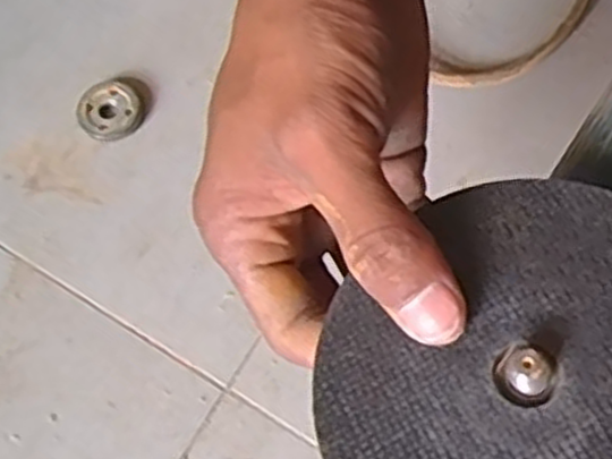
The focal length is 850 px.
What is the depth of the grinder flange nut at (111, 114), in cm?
40.6
